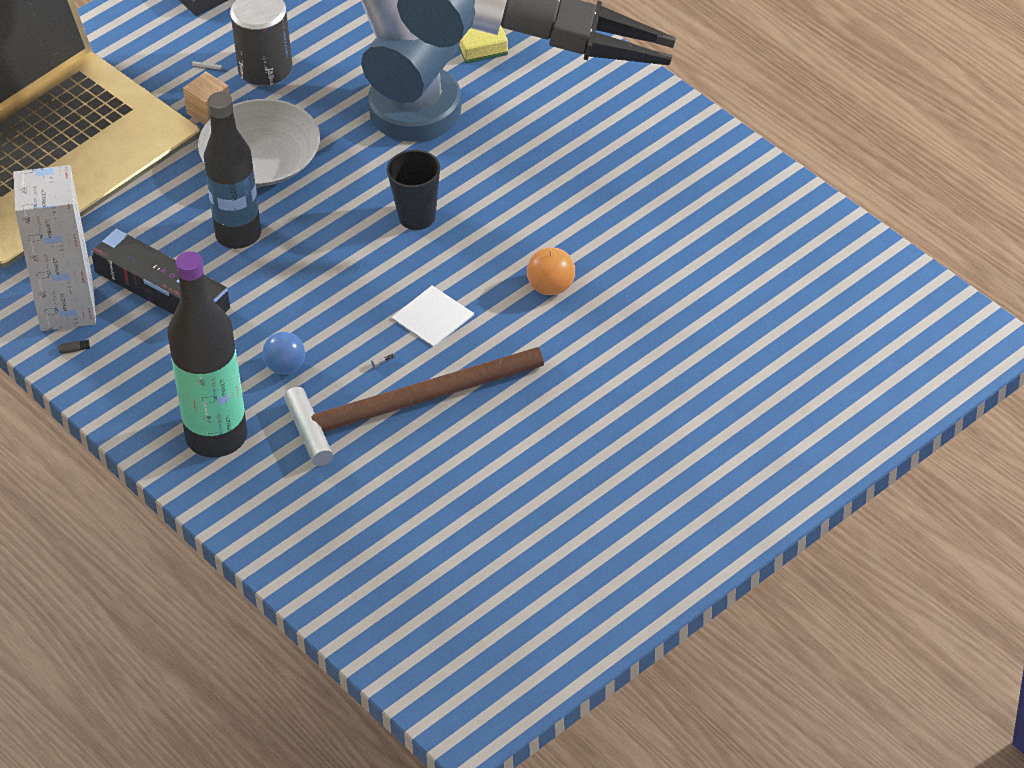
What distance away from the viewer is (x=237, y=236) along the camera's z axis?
394.2cm

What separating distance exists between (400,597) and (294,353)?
0.375m

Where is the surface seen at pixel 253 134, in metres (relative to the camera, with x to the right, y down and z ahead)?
(-0.342, -0.330, 4.091)

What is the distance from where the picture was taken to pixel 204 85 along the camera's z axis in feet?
13.442

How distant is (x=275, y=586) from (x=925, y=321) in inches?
34.70

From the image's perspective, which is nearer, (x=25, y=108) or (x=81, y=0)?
(x=25, y=108)

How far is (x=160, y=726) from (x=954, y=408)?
1260mm

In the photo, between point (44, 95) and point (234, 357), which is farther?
point (44, 95)

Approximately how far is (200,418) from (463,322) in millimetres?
379

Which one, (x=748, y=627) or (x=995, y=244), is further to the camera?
(x=995, y=244)

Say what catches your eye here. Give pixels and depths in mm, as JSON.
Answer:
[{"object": "ball", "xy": [283, 353], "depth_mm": 3773}, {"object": "hammer", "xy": [396, 399], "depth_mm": 3747}]

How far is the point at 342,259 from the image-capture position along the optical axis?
3939mm

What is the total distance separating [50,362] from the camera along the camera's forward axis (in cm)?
383.7

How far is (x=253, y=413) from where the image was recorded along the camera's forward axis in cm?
377.0

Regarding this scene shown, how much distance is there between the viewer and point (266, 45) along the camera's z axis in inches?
161.52

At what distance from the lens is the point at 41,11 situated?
13.537ft

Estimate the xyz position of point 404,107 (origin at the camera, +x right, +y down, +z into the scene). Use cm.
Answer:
(-14.1, -36.3, 406.6)

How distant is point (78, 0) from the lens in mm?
5350
